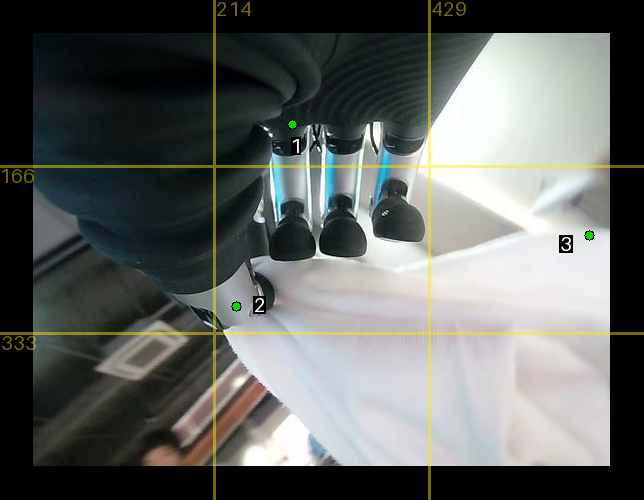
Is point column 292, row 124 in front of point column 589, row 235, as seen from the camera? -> yes
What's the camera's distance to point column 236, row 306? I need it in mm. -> 104 mm
